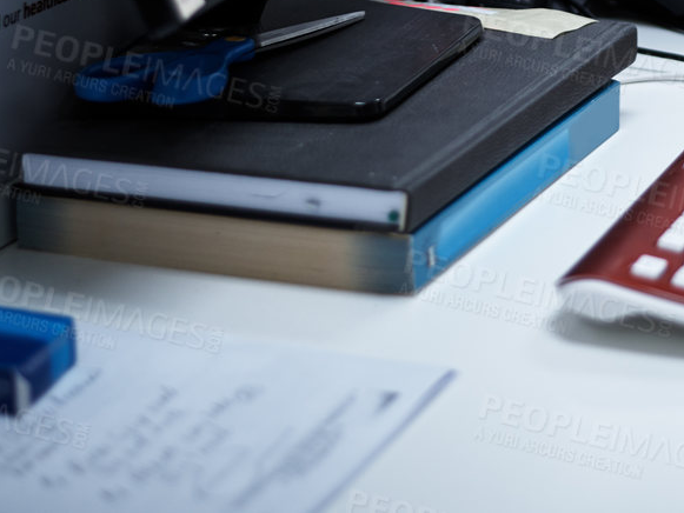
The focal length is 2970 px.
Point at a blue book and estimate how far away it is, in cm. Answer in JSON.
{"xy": [317, 239], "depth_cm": 145.5}
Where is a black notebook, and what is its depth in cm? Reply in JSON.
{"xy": [342, 151], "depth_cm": 147.5}
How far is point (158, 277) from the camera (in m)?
1.472
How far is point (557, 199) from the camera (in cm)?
154.9
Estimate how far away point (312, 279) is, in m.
1.459
